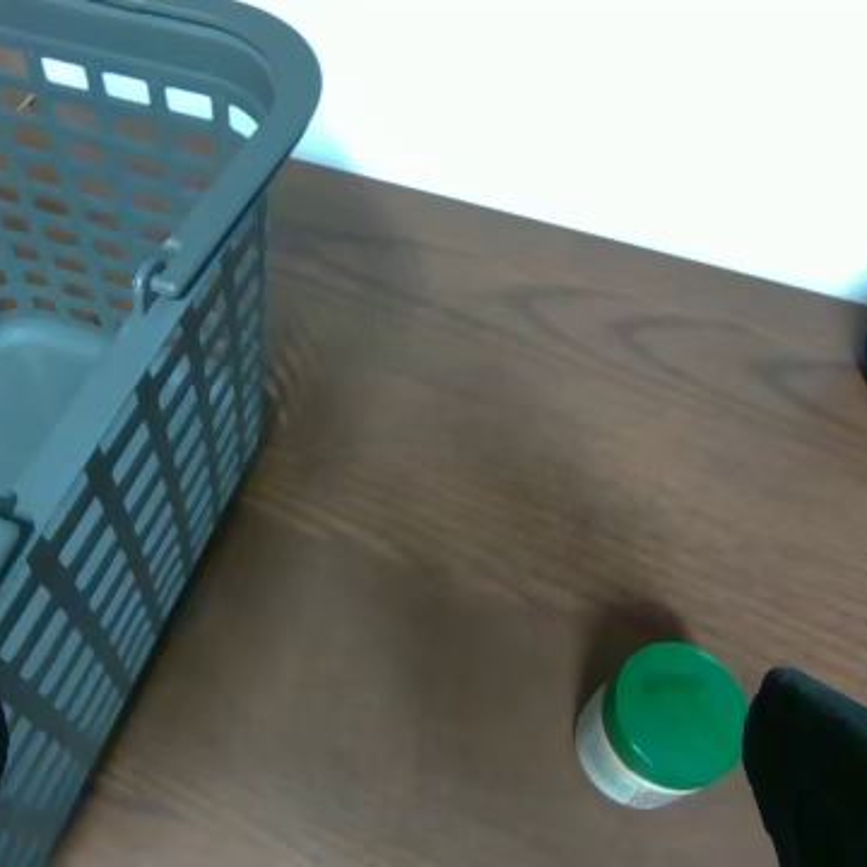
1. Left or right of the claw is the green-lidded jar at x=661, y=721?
Right, that's it.
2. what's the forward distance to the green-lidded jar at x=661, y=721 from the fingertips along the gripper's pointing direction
Roughly 204 mm ahead of the tips.
